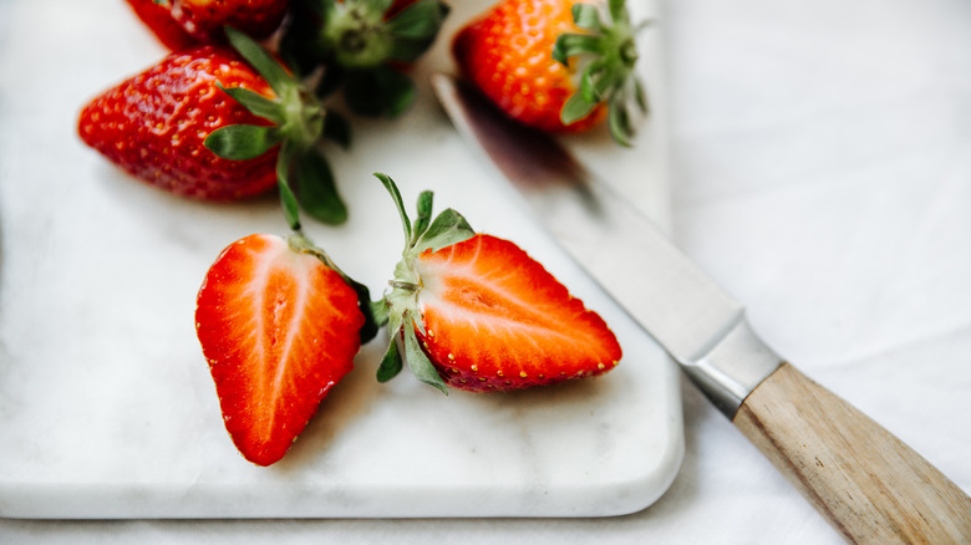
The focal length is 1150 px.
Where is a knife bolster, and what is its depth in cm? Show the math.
Position in the image: (733, 367)
Edges: (706, 396), (759, 339)
Span in the image = √((759 − 706)² + (396 − 339)²) = 78 px
Actual span ≈ 1.5 cm
Distance from the camera = focal length × actual span / span in the image = 1150 × 1.5 / 78 = 22.1 cm
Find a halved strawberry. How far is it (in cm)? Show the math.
Position in the image: (486, 311)
Edges: (396, 269), (605, 371)
Span in the image = √((605 − 396)² + (371 − 269)²) = 233 px
Actual span ≈ 4.3 cm
Distance from the camera = focal length × actual span / span in the image = 1150 × 4.3 / 233 = 21.2 cm
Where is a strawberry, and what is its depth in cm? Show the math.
Position in the image: (215, 128)
Edges: (89, 103), (323, 158)
Span in the image = √((323 − 89)² + (158 − 103)²) = 240 px
Actual span ≈ 4.9 cm
Distance from the camera = focal length × actual span / span in the image = 1150 × 4.9 / 240 = 23.5 cm
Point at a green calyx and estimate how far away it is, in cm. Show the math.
Position in the image: (412, 285)
Edges: (392, 377), (425, 193)
Span in the image = √((425 − 392)² + (377 − 193)²) = 187 px
Actual span ≈ 3.5 cm
Distance from the camera = focal length × actual span / span in the image = 1150 × 3.5 / 187 = 21.5 cm
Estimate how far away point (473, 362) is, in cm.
21.1
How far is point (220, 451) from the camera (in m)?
0.224
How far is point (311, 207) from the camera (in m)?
0.248
